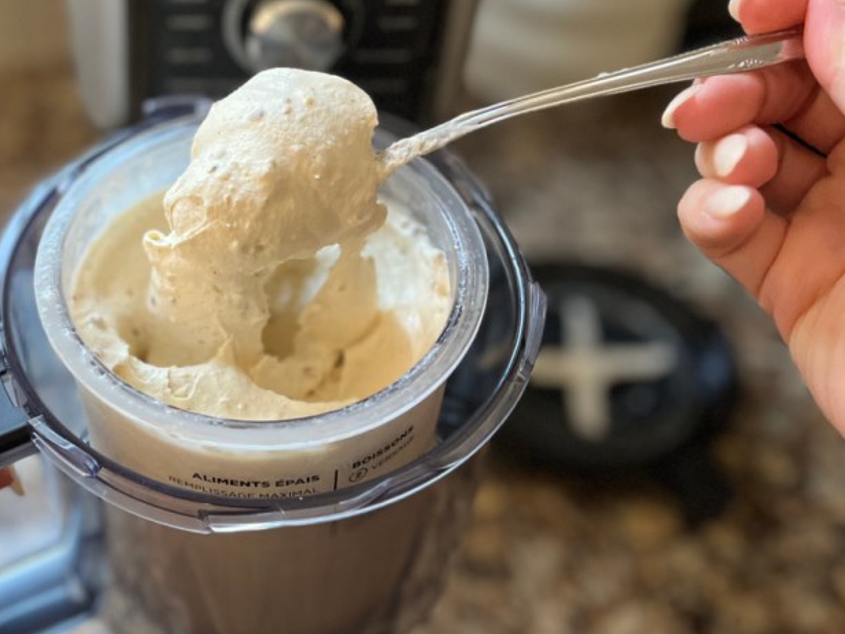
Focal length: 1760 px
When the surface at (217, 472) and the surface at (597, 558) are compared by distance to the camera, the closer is the surface at (217, 472).
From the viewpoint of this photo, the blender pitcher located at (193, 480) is four hundred twenty-five millimetres away.
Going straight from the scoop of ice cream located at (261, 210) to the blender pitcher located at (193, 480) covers sixty-eight millimetres.
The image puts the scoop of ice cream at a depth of four hundred seven millimetres.
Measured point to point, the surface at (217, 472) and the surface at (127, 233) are eighty millimetres apart.
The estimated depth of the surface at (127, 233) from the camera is four hundred sixty-seven millimetres.
